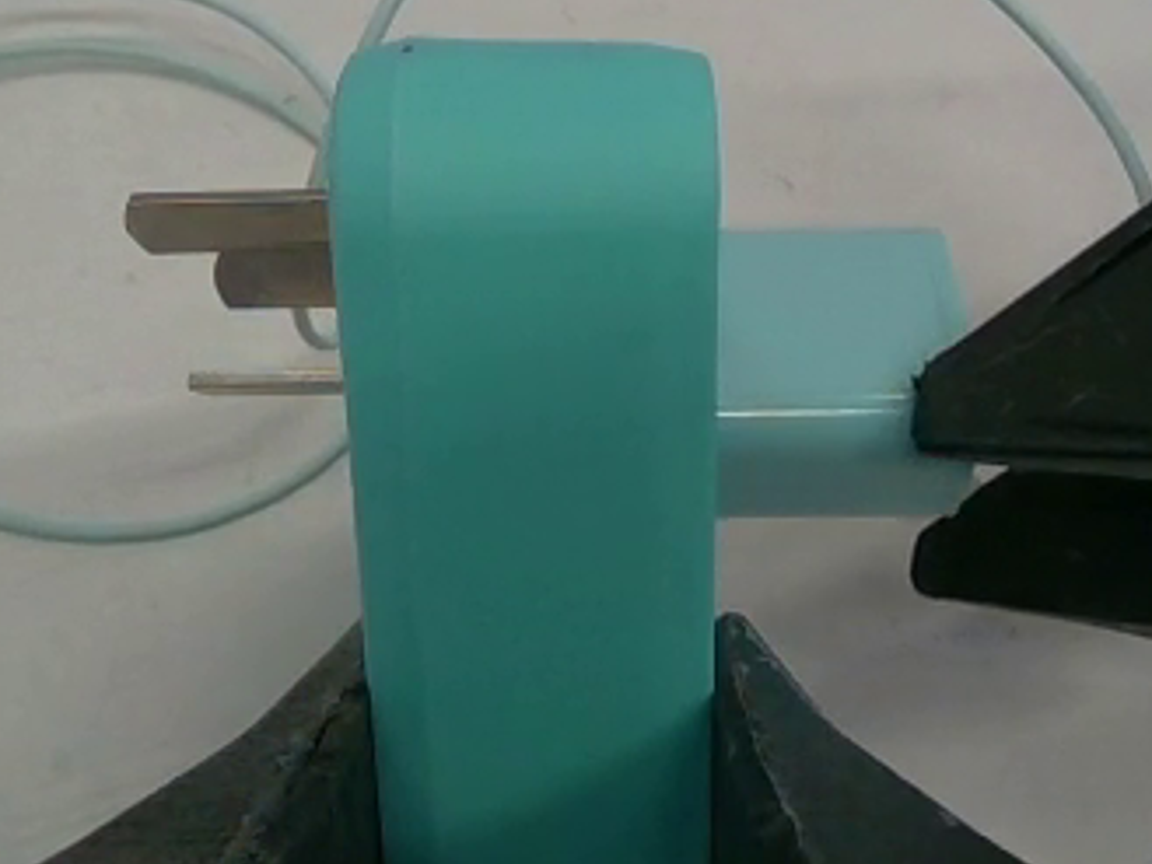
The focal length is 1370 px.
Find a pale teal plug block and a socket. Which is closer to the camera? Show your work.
Pale teal plug block: at (831, 414), depth ≈ 18.0 cm
Socket: at (537, 470), depth ≈ 11.0 cm
Compare the depths: 11.0 < 18.0
Closer: socket
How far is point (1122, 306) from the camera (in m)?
0.172
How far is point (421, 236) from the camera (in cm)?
10.4
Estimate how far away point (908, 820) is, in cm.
9.2
